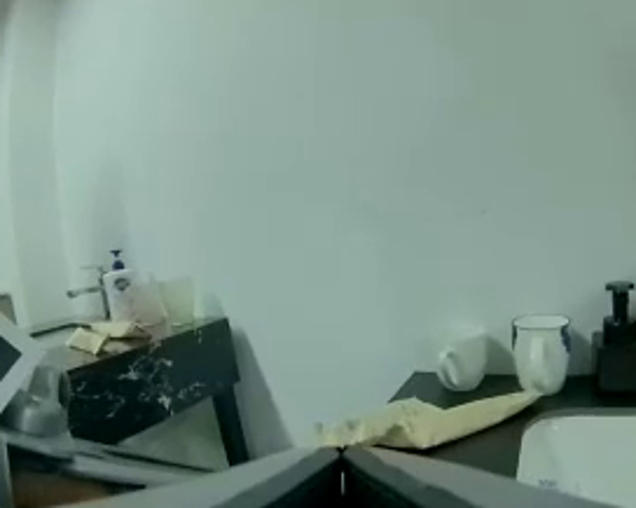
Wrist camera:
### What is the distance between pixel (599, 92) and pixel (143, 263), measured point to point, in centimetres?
105.8 cm.

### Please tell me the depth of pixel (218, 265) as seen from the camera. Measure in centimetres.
76.7 cm.

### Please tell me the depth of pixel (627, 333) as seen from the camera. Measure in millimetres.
333 mm.

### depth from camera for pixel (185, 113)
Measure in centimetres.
79.2 cm.

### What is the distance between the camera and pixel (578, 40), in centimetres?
36.7 cm.

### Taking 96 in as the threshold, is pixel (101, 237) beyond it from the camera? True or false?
False.

